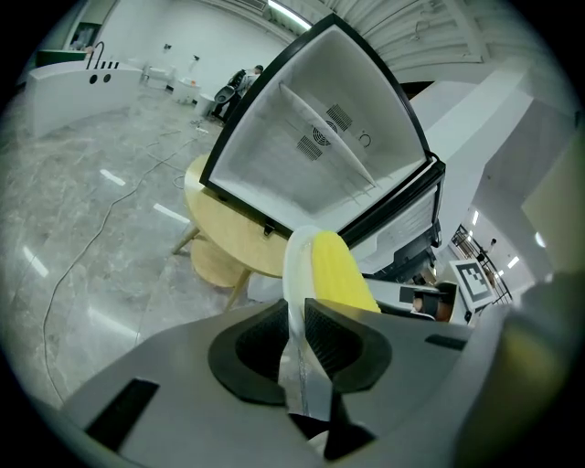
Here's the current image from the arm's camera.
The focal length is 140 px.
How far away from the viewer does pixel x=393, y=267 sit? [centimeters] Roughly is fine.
106cm

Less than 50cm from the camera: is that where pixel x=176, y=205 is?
No

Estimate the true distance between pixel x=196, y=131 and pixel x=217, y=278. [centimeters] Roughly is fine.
241cm

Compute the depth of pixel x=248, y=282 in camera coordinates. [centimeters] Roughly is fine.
102cm

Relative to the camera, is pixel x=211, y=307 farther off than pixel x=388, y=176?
Yes

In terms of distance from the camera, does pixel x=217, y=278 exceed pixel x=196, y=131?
No

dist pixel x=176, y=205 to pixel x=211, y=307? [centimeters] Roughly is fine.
84cm

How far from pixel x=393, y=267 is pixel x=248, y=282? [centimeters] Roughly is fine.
125cm

